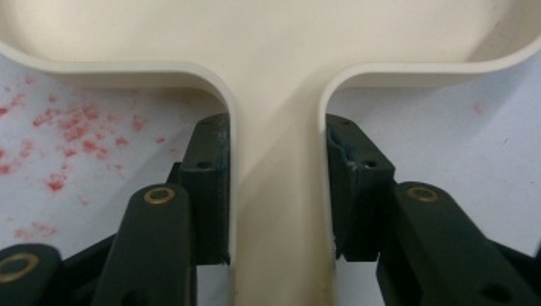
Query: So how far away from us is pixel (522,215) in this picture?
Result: approximately 126 millimetres
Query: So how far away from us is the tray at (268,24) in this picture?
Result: approximately 112 millimetres
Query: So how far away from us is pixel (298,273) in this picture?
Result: approximately 98 millimetres
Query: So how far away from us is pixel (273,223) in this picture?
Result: approximately 100 millimetres
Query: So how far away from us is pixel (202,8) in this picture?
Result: approximately 110 millimetres
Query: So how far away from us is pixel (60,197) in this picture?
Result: approximately 110 millimetres
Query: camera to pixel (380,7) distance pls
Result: approximately 116 millimetres
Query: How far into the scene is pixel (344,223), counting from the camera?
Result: approximately 79 millimetres
